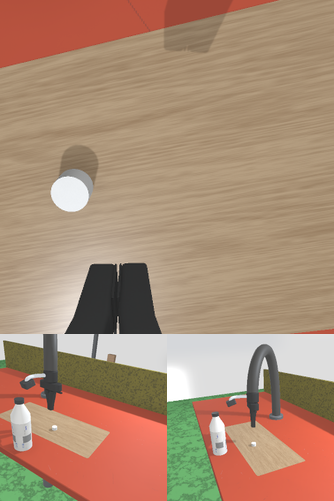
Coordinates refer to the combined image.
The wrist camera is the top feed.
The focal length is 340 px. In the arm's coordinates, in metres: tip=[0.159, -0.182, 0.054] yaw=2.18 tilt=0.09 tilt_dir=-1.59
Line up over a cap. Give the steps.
Cap: pixel (71, 190)
Spot straight below the gripper: (135, 198)
Offset right in the picture ≈ -0.035 m
Offset up in the picture ≈ 0.011 m
Picture right, in the arm's axes = (cos(yaw), sin(yaw)) = (cos(2.18), sin(2.18)) = (-0.572, 0.820)
Picture up, in the arm's axes = (-sin(yaw), cos(yaw)) = (-0.820, -0.572)
Move = offset right * picture right + offset up * picture up = -0.035 * (-0.572, 0.820) + 0.011 * (-0.820, -0.572) = (0.011, -0.035) m
Target = tip + move = (0.159, -0.182) + (0.011, -0.035) = (0.170, -0.217) m
Distance to move = sqrt(0.011^2 + (-0.035)^2) = 0.037 m
Lined up to begin with (within 0.02 m)? 0.037 >= 0.02, so no
